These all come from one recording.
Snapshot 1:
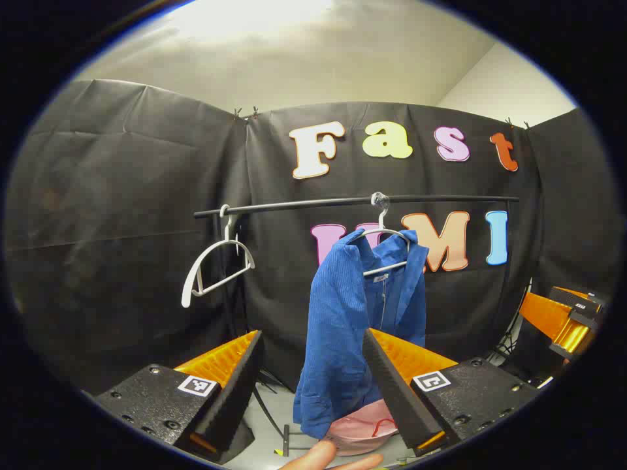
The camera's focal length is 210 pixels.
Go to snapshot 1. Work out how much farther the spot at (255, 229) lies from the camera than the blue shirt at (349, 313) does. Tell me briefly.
By about 62.4 cm.
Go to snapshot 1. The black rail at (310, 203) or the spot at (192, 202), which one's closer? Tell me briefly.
The black rail at (310, 203) sits closer.
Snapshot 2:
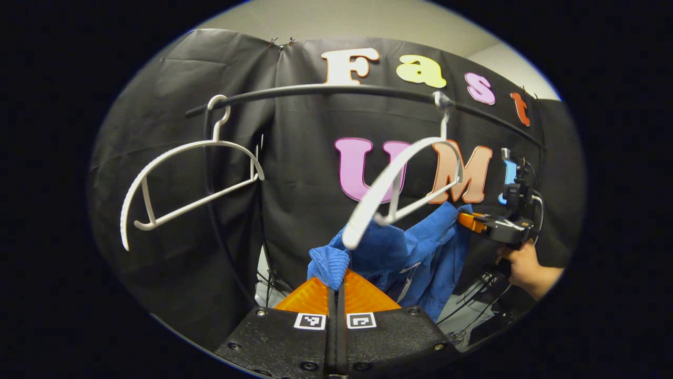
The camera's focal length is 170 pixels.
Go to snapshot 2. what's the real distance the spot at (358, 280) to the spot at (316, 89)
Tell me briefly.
Looks like 24.9 cm.
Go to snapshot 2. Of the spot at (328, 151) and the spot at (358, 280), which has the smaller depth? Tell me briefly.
Looks like the spot at (358, 280).
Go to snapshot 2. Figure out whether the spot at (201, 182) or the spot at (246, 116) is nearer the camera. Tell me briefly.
The spot at (201, 182) is nearer the lens.
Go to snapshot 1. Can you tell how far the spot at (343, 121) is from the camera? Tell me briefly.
It's about 90.9 cm away.
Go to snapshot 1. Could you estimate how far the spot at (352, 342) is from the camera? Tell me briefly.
Roughly 29.6 cm.
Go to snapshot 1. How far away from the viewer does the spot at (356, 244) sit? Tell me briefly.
Its depth is about 37.8 cm.
